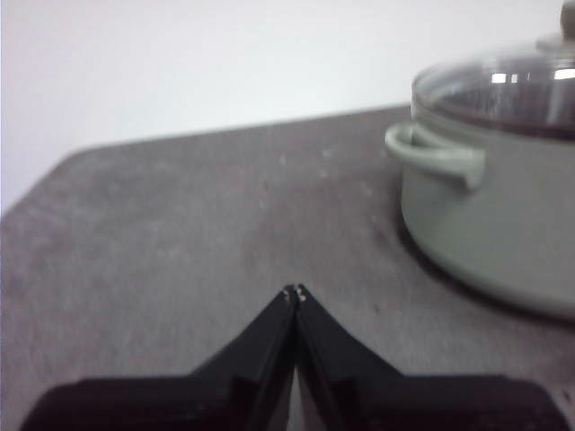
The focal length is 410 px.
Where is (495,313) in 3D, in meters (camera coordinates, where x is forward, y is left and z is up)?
(0.298, -0.146, -0.071)

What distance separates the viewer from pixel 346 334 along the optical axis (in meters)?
0.097

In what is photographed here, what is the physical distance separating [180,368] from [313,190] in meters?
0.283

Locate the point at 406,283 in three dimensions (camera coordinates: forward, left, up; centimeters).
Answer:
(33.8, -9.3, -5.6)

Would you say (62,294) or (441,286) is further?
(62,294)

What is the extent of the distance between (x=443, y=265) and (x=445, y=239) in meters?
0.028

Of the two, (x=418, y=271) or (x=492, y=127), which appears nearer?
(x=492, y=127)

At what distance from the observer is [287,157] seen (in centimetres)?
61.5

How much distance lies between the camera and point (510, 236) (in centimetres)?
25.5

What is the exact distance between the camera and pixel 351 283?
1.134 ft

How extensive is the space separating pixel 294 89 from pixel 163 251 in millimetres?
462

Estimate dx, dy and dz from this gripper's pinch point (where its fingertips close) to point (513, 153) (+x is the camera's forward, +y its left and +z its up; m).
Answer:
(0.097, -0.123, 0.062)

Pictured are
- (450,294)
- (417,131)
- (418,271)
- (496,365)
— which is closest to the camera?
(496,365)

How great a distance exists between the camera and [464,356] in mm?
268

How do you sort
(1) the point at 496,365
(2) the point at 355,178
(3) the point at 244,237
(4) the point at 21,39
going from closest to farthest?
(1) the point at 496,365 → (3) the point at 244,237 → (2) the point at 355,178 → (4) the point at 21,39

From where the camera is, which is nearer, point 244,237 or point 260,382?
point 260,382

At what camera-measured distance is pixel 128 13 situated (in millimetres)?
654

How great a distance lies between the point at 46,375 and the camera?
0.288 m

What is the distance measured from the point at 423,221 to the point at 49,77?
66.3 centimetres

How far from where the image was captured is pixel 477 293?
31.9 cm

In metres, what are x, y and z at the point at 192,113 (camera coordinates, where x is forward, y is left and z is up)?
(0.750, 0.186, 0.188)

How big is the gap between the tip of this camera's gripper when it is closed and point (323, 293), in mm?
210

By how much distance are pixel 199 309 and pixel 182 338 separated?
3.1 centimetres

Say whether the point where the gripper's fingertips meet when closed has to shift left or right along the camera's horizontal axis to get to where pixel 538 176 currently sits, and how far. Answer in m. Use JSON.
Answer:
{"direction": "right", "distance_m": 0.134}

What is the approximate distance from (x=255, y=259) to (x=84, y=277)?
0.533 ft

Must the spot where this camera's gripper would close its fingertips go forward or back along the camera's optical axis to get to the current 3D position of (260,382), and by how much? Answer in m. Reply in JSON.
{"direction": "back", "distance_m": 0.056}

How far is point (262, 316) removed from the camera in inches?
4.20
